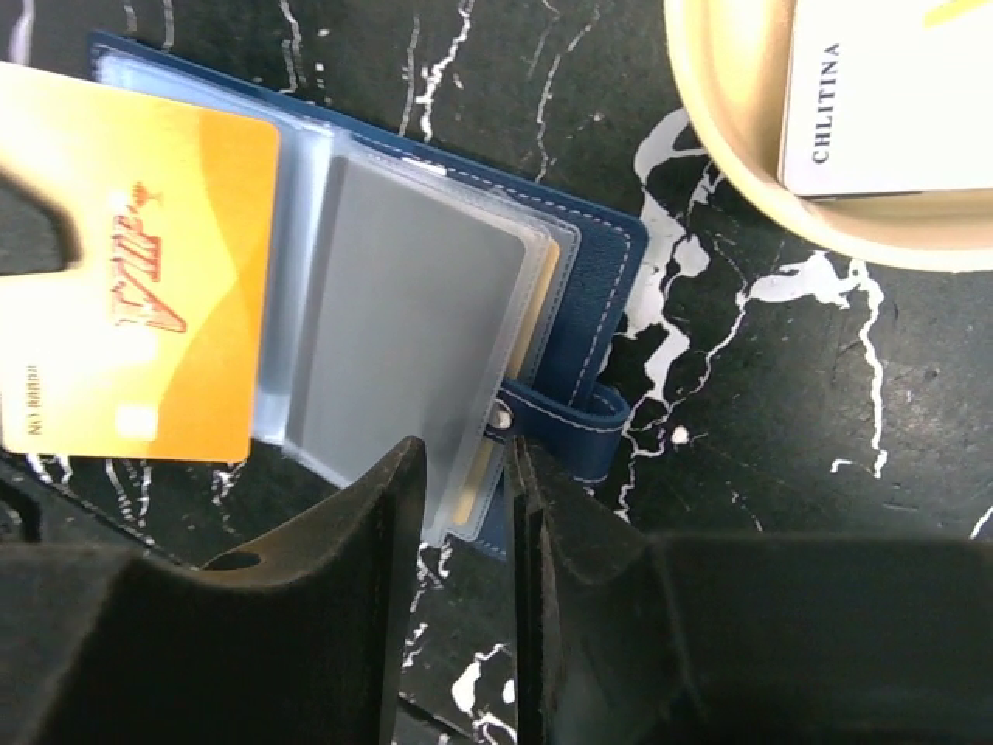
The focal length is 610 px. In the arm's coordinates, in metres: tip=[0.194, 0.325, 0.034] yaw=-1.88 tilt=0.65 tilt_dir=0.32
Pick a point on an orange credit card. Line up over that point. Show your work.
Orange credit card: at (129, 348)
Where the gripper would land: (467, 444)
Error right in the picture ≈ -0.070 m
Error up in the picture ≈ 0.025 m
Picture right, in the arm's axes = (cos(yaw), sin(yaw)) = (cos(-1.88), sin(-1.88)) = (-0.304, -0.953)
Picture up, in the arm's axes = (-sin(yaw), cos(yaw)) = (0.953, -0.304)
Move = error right * picture right + error up * picture up = -0.070 * (-0.304, -0.953) + 0.025 * (0.953, -0.304) = (0.045, 0.059) m
Goal = tip + move = (0.194, 0.325) + (0.045, 0.059) = (0.239, 0.384) m
Distance to move = sqrt(0.045^2 + 0.059^2) = 0.074 m
Lined up before moving (within 0.02 m)? 0.074 >= 0.02, so no
